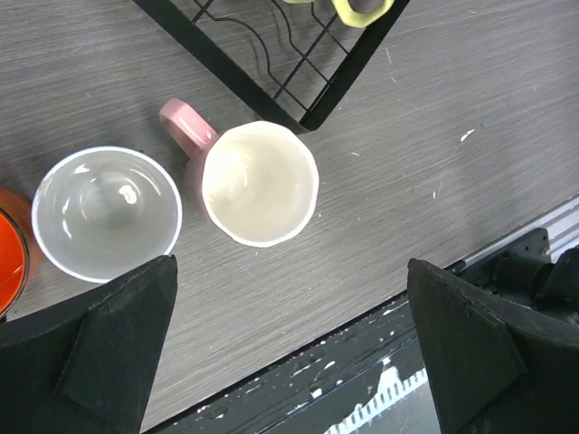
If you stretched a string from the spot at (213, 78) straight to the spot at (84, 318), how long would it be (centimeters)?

around 30.1 centimeters

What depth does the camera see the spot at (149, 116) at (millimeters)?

around 332 millimeters

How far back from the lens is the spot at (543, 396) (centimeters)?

around 6.7 centimeters

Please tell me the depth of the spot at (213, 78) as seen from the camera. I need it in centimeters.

around 34.9 centimeters

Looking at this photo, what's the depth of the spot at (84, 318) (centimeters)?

around 8.7 centimeters

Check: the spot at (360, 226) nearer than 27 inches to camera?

yes

